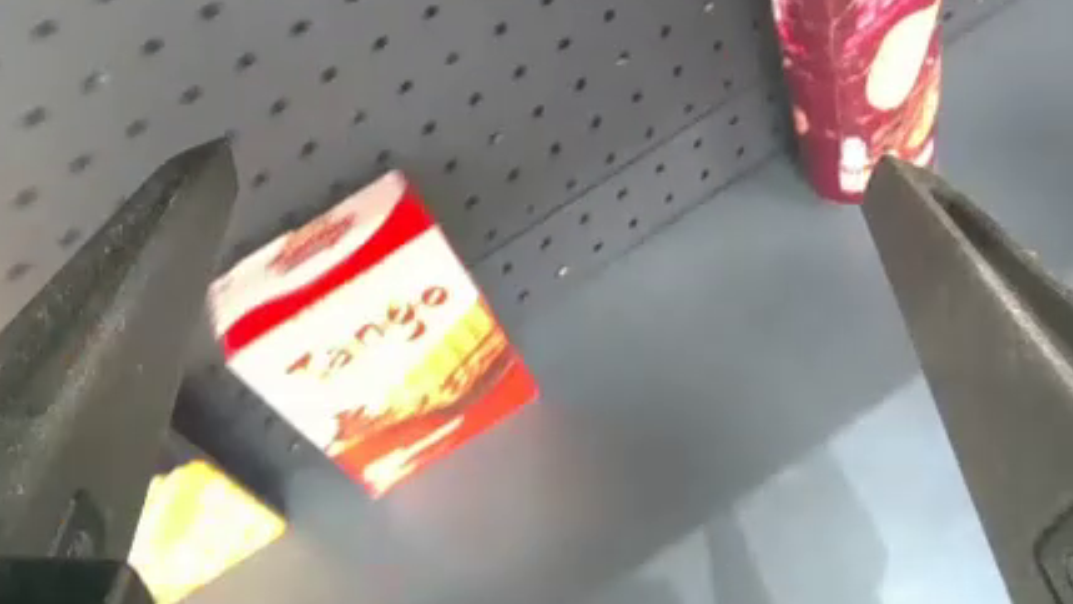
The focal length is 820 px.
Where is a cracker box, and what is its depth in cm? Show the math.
Location: (365, 343)
Edges: (269, 403), (471, 279)
Apparent size = √((471 − 269)² + (403 − 279)²) = 237 px
Real size ≈ 9.9 cm
Distance = focal length × real size / apparent size = 820 × 9.9 / 237 = 34.3 cm
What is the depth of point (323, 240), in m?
0.341
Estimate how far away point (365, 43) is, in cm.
32.9
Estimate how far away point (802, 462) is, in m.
0.350
